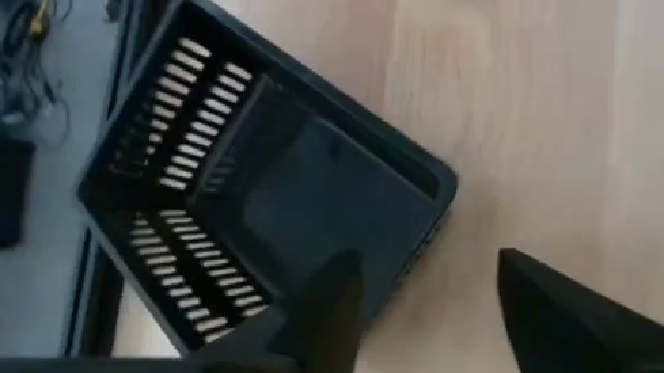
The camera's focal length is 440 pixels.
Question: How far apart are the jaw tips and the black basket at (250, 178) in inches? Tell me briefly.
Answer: About 6.0 inches straight-line.

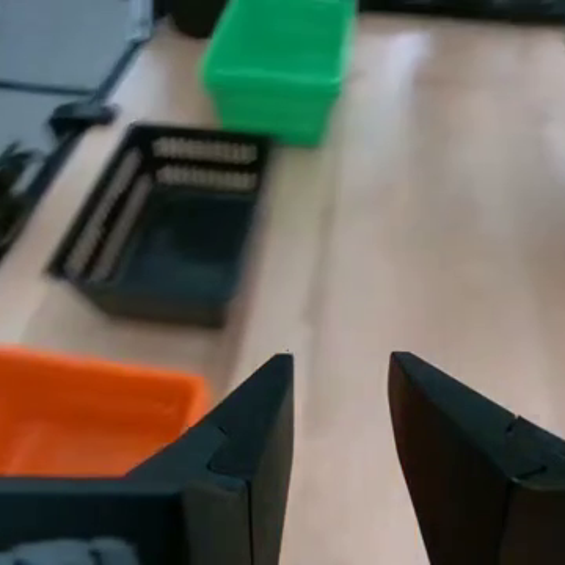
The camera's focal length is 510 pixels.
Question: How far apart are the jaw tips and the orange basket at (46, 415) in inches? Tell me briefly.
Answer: About 8.5 inches straight-line.

